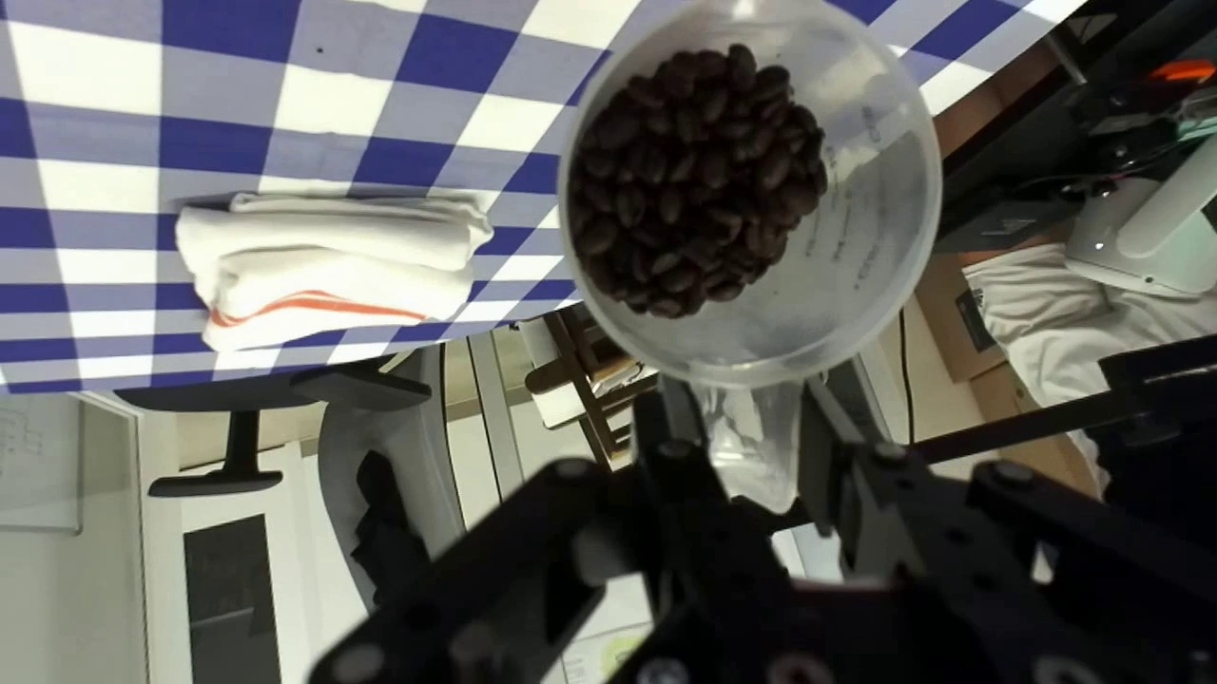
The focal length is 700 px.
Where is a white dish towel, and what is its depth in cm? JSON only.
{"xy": [310, 264], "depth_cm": 37.5}
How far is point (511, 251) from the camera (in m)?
0.461
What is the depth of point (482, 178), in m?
0.374
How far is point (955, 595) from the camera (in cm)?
8.6
